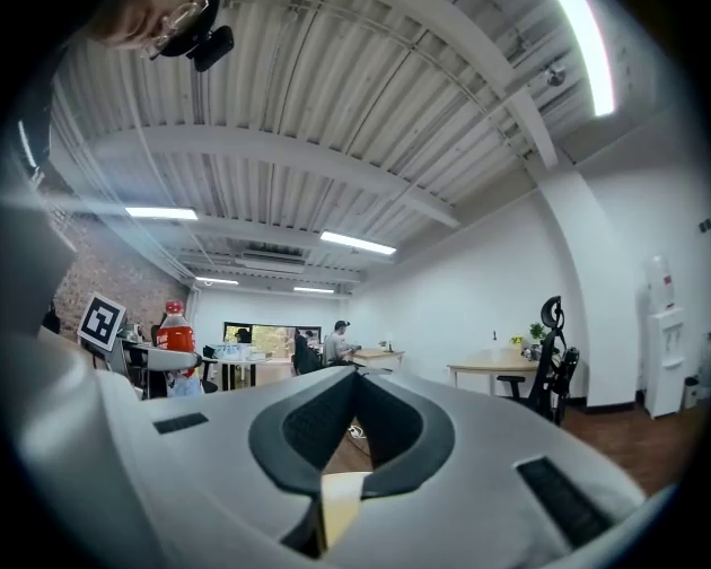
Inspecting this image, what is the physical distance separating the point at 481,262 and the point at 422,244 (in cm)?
112.4

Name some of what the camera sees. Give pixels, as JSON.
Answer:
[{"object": "bottle", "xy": [175, 331]}]

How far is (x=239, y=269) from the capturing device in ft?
12.72

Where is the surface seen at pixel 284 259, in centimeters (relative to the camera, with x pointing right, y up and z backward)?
(-153.0, 55.3, -356.6)

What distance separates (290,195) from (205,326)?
4646 millimetres

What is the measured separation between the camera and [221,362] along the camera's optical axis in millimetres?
1518

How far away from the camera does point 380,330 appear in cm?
394.6

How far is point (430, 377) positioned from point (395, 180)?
3.07 metres

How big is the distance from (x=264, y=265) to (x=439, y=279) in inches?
138.79

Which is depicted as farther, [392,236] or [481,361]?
[392,236]

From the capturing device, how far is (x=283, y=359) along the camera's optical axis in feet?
16.01

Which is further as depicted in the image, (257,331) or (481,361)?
(257,331)

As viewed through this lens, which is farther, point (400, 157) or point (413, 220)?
point (413, 220)

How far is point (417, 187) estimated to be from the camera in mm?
1962

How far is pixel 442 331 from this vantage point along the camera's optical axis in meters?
2.56

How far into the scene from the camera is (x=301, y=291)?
495.0 centimetres

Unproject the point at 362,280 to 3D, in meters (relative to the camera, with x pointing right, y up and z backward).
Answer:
(0.204, 0.110, -4.801)

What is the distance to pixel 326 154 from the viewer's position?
144.6 centimetres
